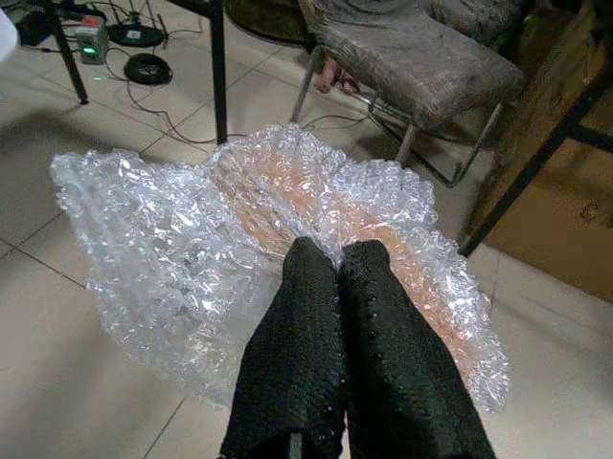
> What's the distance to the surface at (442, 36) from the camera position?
~101.0 centimetres
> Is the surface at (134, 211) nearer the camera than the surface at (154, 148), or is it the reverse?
The surface at (134, 211)
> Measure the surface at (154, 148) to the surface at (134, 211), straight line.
~117.1 centimetres
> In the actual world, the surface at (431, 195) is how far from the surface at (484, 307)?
~4.1 centimetres
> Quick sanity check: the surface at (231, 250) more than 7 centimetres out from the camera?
Yes
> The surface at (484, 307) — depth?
~12.4 centimetres
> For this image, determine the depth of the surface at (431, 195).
~13.8 centimetres
